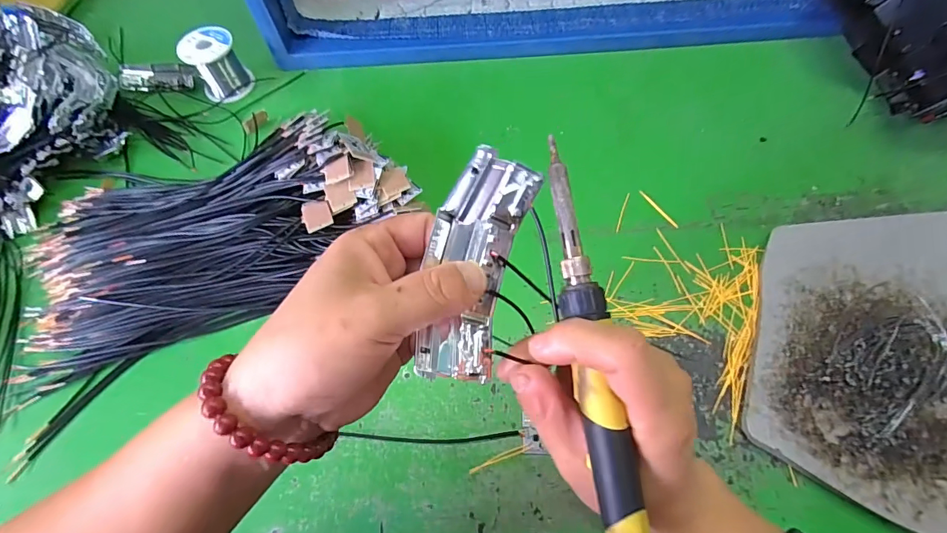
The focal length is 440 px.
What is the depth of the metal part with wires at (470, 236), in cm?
19.5
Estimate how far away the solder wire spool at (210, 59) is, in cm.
54.3
